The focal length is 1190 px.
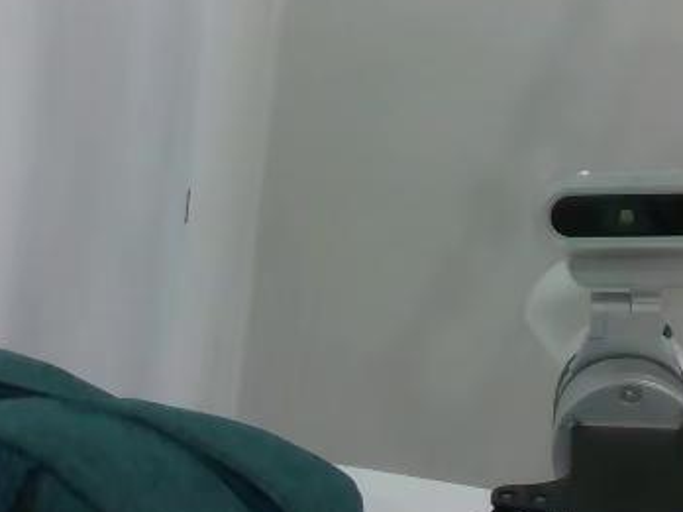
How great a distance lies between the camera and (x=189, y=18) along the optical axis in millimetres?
1308

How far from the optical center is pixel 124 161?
117.5 centimetres

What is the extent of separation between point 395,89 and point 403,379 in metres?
0.426

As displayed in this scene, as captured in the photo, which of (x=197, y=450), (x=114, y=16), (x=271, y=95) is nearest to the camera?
(x=197, y=450)

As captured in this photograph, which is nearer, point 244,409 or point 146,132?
point 146,132

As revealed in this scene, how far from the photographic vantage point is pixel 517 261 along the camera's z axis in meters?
1.741

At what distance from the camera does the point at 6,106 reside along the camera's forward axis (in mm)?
920

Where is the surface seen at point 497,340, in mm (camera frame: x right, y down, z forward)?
(229, 124, 1752)

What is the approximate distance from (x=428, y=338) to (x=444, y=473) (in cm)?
20.6

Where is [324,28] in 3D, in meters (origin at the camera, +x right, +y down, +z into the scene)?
(-0.024, -0.326, 1.714)

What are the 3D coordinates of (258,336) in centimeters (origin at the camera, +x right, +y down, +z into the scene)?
(-12.3, 11.9, 176.2)

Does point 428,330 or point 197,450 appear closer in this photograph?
point 197,450

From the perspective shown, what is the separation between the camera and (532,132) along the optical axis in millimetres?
1724

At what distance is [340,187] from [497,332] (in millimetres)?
314

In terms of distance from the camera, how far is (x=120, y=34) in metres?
1.122

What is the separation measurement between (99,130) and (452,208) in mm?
743

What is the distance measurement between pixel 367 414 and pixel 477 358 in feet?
0.603

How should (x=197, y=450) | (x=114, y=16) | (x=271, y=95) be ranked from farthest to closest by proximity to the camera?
(x=271, y=95), (x=114, y=16), (x=197, y=450)

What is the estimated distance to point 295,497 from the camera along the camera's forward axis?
0.873 feet

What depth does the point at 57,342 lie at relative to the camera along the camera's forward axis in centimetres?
108.0

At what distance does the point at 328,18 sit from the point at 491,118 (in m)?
0.274

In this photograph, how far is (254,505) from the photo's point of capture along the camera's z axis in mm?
252

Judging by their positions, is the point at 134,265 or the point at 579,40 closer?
the point at 134,265
